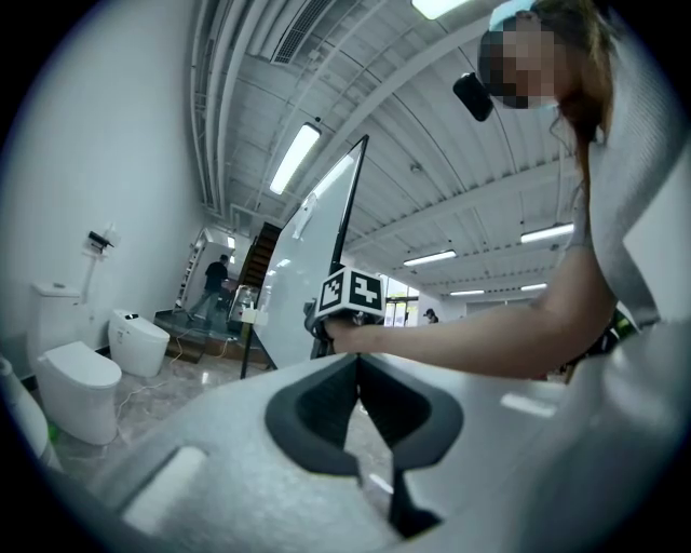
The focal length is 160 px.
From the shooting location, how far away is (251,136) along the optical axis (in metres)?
1.435

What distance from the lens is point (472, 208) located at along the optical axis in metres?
1.938

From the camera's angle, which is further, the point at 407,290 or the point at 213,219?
the point at 407,290

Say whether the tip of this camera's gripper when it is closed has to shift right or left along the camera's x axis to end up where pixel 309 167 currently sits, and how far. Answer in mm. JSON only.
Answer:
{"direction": "left", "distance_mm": 548}

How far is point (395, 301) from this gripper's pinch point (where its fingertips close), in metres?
4.166

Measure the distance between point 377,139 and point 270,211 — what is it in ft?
7.663

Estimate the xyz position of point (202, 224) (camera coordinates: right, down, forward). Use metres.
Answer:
(-3.104, -1.027, 2.642)

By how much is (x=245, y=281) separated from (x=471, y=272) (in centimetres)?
552.0

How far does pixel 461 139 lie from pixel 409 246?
7.724 feet

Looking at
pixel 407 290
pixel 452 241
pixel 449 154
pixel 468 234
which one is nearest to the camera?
pixel 449 154

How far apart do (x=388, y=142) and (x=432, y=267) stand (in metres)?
3.140

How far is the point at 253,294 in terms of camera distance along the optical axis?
3.301 m

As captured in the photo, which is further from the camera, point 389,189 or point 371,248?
point 371,248

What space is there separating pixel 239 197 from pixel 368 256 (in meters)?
3.144

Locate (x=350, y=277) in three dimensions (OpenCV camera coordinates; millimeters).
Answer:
(0, 6, 219)

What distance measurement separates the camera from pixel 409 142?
1.351 m

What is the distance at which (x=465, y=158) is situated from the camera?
1.319 metres

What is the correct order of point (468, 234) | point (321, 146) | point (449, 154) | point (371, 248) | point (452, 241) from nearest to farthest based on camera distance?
point (449, 154)
point (321, 146)
point (468, 234)
point (452, 241)
point (371, 248)

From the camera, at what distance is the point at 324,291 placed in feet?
0.790

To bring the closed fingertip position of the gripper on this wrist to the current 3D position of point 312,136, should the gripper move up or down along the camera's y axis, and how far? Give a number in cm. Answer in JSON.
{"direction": "up", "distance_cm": 127.0}

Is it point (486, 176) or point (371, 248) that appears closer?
point (486, 176)

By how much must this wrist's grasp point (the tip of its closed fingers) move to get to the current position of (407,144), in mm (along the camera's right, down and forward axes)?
(585, -1394, 1269)

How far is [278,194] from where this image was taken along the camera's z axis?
240.9cm

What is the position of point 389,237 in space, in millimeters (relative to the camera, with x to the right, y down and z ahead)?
(777, -720, 3168)

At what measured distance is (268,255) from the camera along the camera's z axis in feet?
11.719

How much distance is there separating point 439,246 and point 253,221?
3.930 m

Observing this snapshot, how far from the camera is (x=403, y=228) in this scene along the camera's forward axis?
2556mm
